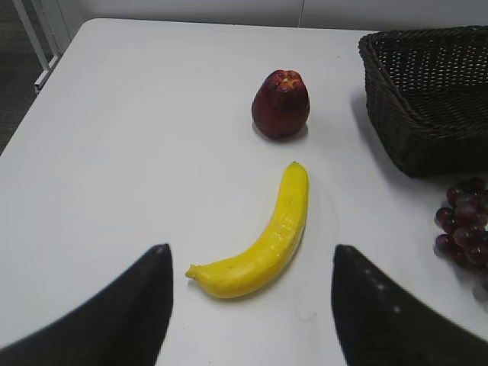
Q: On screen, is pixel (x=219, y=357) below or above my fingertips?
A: In the shot, pixel (x=219, y=357) is below the fingertips.
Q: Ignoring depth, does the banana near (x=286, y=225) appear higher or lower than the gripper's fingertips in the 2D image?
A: In the 2D image, the banana near (x=286, y=225) appears higher than the gripper's fingertips.
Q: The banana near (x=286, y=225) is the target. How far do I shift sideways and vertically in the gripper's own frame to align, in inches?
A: It's 1.5 in right and 4.2 in down in the gripper's frame.
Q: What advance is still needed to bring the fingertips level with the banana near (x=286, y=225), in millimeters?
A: 226 mm.
